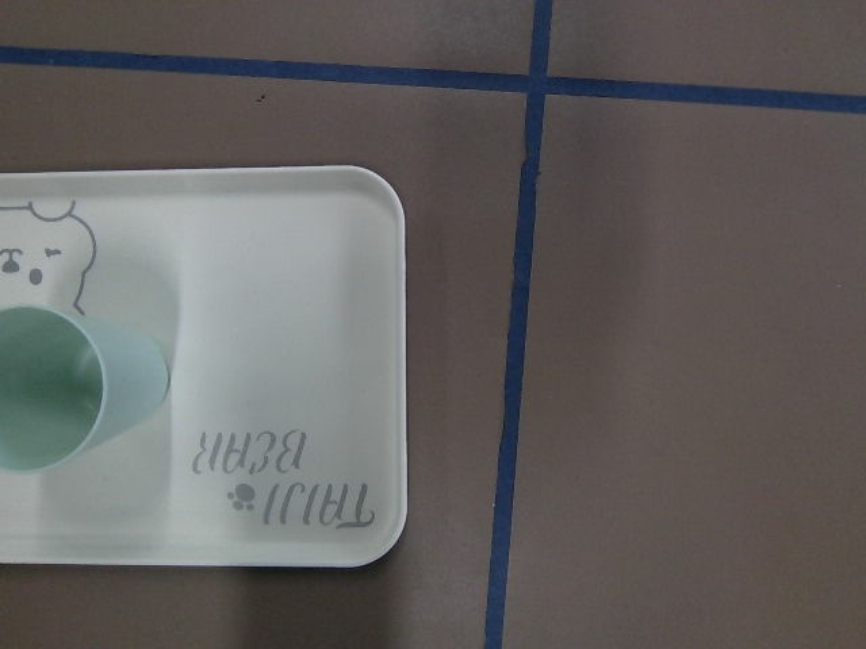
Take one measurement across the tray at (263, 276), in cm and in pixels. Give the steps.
True size ~ 22.4 cm
Opposite edges: (203, 169), (203, 564)
Apparent size = 564 - 169 = 395 px
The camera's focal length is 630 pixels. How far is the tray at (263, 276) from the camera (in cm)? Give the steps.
Depth = focal length * true size / apparent size = 630 * 22.4 / 395 = 35.7 cm
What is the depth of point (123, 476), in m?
0.36
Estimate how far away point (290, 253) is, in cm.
35.8
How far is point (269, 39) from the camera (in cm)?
36.5
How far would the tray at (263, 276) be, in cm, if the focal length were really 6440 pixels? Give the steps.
Depth = focal length * true size / apparent size = 6440 * 22.4 / 395 = 365.2 cm
